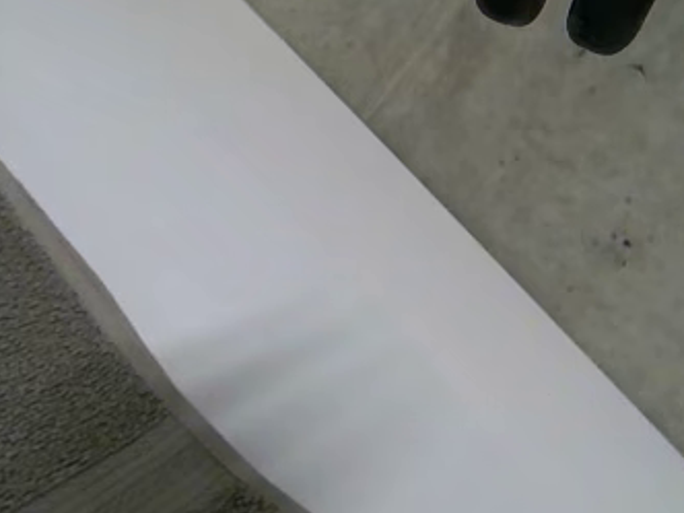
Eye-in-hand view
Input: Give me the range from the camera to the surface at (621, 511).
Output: 51.4cm.
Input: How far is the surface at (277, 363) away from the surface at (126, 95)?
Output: 21.8cm.
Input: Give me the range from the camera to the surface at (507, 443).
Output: 50.3cm.
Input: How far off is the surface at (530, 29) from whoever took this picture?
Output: 57.6cm.
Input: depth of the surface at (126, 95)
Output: 53.9cm.
